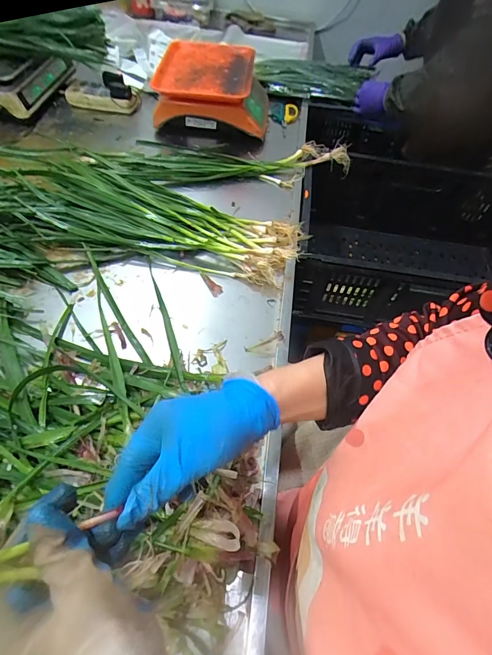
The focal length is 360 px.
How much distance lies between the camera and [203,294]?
0.662 metres

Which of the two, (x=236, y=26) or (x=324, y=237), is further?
(x=236, y=26)

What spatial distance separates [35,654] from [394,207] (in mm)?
1093

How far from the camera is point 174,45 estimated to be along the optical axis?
2.953 ft

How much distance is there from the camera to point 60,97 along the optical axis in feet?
3.175

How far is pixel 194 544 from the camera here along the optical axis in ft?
1.244

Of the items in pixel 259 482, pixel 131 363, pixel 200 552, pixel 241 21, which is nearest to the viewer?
pixel 200 552

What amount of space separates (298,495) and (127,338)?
1.195ft

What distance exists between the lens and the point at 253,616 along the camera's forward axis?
0.385 metres

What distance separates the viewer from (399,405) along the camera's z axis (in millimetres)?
267

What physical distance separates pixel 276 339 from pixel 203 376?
13.5 centimetres

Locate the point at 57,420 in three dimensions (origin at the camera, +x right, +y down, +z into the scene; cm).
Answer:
(-25.4, 12.5, 48.3)

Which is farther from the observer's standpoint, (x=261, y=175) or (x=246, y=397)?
(x=261, y=175)

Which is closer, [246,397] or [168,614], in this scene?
[246,397]

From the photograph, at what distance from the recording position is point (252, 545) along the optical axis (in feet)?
1.364

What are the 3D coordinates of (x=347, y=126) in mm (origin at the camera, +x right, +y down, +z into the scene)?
(380, -757, 1349)

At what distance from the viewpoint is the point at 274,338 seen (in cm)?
59.0

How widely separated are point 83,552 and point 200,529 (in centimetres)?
20.1

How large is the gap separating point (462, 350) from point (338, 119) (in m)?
1.324

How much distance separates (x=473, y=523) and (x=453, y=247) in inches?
44.02

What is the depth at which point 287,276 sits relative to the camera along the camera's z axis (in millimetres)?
694

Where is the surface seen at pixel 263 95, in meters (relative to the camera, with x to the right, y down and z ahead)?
(0.049, -0.632, 0.977)

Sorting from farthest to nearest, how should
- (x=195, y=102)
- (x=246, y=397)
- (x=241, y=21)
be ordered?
(x=241, y=21)
(x=195, y=102)
(x=246, y=397)
